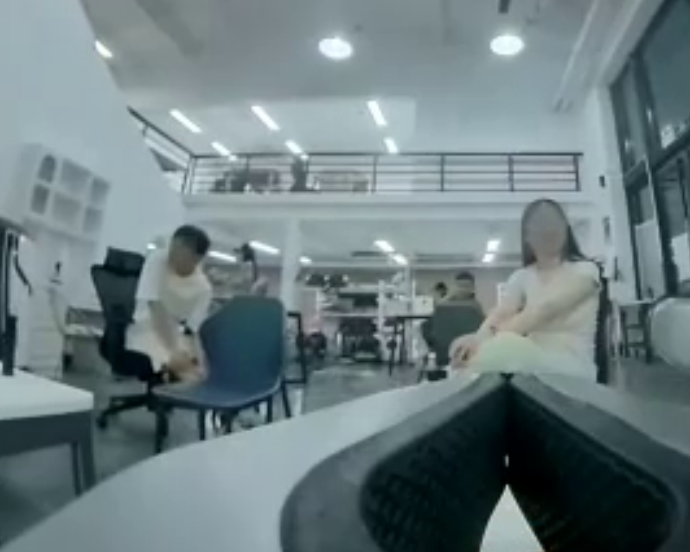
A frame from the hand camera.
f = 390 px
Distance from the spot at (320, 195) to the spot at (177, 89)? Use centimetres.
About 367 cm
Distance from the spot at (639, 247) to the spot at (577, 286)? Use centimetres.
About 439 cm
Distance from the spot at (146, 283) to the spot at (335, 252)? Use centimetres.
About 496 cm
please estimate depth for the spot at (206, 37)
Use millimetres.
About 6126 mm
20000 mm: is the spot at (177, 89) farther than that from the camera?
No
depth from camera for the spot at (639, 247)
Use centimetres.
About 430 cm
